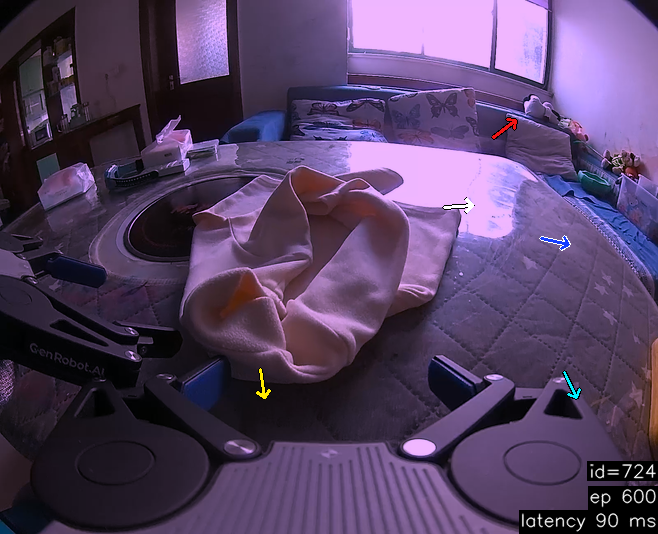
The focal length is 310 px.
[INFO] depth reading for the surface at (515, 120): 1.649m.
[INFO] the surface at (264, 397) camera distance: 0.171m.
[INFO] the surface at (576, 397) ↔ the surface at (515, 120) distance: 2.356m.
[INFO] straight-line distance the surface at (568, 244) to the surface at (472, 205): 0.149m.
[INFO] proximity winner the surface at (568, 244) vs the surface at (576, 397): The surface at (576, 397).
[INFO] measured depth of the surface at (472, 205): 0.380m.
